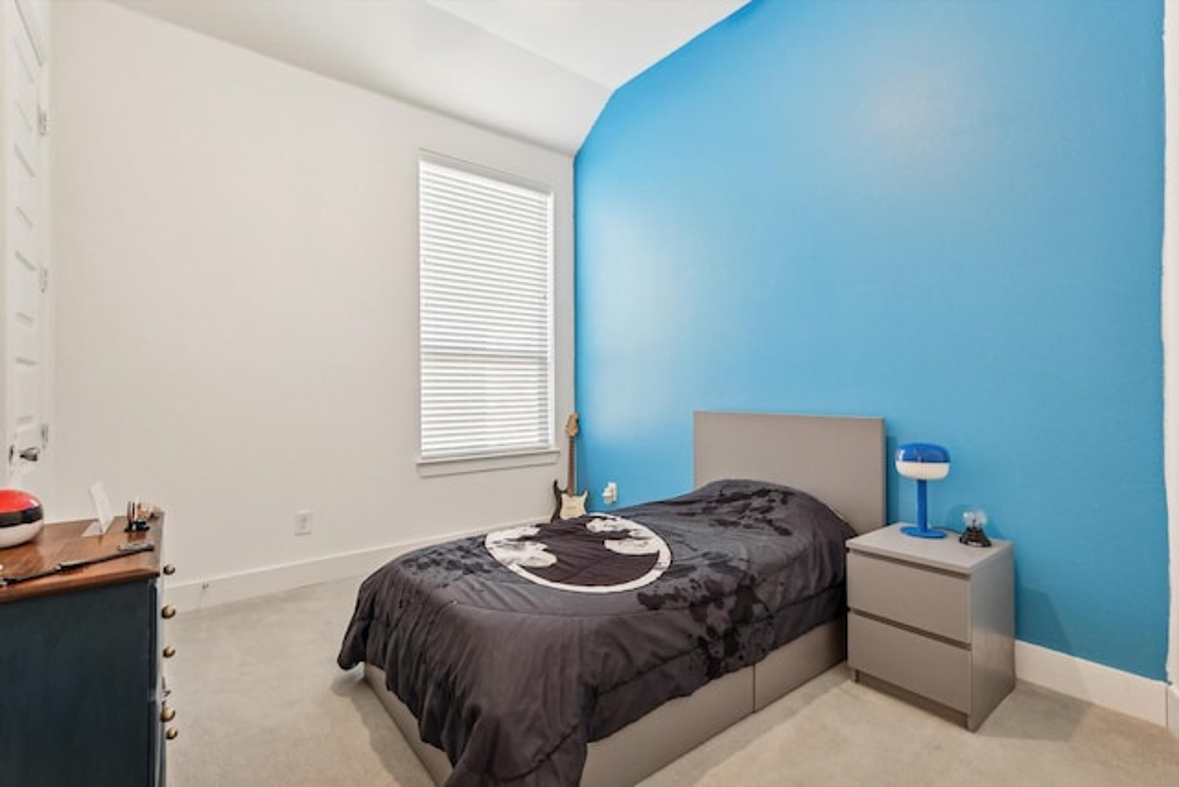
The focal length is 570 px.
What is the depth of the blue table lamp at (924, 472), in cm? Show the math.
Opposite edges: (923, 442), (923, 538)
Actual span ≈ 37.4 cm
Span in the image = 538 - 442 = 96 px
Distance = focal length × actual span / span in the image = 570 × 37.4 / 96 = 222.1 cm
